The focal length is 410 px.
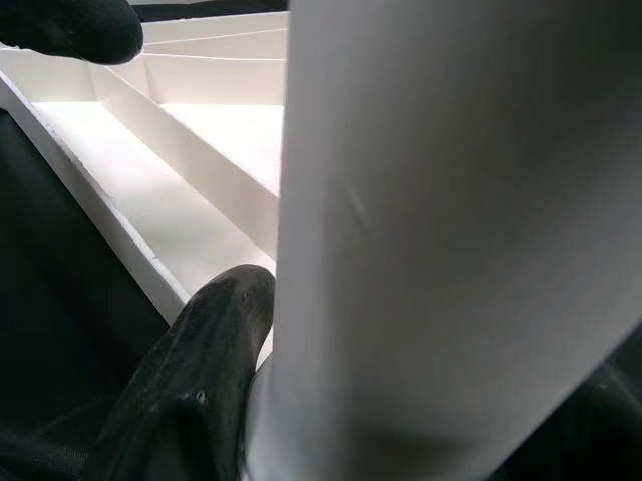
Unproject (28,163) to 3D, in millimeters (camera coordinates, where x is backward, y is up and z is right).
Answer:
(-227, 40, -163)

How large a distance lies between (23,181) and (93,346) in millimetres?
122

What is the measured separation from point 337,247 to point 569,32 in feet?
0.125

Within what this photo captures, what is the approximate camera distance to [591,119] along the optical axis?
0.165 feet

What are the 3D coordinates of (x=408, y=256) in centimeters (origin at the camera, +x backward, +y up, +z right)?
(-5.7, -0.3, 1.2)

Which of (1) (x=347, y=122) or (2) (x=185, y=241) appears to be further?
(2) (x=185, y=241)

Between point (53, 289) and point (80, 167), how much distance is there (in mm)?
56

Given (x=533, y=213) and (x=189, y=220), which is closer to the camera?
(x=533, y=213)

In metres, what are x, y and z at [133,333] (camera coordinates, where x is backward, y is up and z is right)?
(-0.152, -0.036, -0.070)

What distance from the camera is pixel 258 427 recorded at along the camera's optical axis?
0.217 feet

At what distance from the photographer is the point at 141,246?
148mm

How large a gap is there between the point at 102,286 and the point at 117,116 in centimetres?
14.8

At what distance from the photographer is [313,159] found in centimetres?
6.4

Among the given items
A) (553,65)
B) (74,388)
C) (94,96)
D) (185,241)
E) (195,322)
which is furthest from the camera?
(94,96)

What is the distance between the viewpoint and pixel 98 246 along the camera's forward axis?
0.607 feet

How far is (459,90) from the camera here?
1.93 inches

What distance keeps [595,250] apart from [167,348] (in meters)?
0.065

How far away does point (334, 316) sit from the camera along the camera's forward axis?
0.206 feet

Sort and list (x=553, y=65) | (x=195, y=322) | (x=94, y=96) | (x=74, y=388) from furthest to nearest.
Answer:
(x=94, y=96) > (x=74, y=388) > (x=195, y=322) > (x=553, y=65)

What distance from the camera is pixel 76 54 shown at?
0.104 meters

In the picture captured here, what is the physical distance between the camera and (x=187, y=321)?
6.9cm

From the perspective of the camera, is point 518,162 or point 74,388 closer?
point 518,162

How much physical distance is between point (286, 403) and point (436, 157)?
0.043m
